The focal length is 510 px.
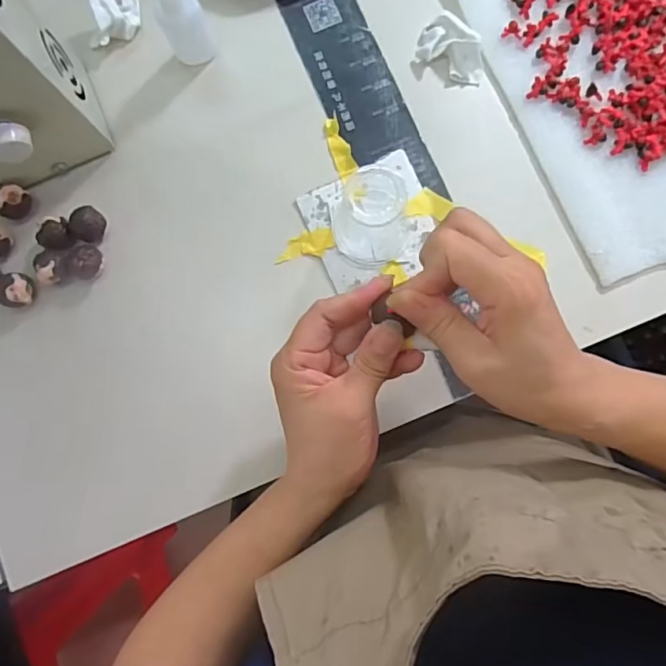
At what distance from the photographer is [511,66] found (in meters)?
0.38

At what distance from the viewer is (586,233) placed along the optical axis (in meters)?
0.37

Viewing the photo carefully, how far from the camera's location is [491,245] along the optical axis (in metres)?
0.25

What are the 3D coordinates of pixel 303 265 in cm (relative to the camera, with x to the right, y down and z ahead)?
(-2.2, -5.1, 37.7)

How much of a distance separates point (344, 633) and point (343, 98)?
13.94 inches

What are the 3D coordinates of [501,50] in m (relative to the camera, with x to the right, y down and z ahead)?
(0.128, -0.214, 0.382)

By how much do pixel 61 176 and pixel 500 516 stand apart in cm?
38.3

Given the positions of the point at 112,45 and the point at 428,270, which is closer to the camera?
the point at 428,270

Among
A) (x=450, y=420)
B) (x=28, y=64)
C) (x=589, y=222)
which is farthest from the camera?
(x=450, y=420)

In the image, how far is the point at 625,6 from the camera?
37.4 cm

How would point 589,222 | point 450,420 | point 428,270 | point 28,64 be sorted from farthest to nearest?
point 450,420 → point 589,222 → point 28,64 → point 428,270

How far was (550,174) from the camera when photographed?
0.38 m

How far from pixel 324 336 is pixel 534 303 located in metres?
0.11

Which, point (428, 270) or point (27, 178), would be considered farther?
point (27, 178)

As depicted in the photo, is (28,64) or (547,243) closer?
(28,64)

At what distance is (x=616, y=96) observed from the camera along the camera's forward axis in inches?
14.53

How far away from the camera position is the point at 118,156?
393 millimetres

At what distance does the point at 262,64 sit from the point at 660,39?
11.72 inches

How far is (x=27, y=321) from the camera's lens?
1.251 ft

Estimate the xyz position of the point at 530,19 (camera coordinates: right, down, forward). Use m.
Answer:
(0.150, -0.238, 0.382)

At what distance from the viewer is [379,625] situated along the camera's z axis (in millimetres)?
236

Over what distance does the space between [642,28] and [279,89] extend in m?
0.27

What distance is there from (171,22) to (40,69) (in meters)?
0.10
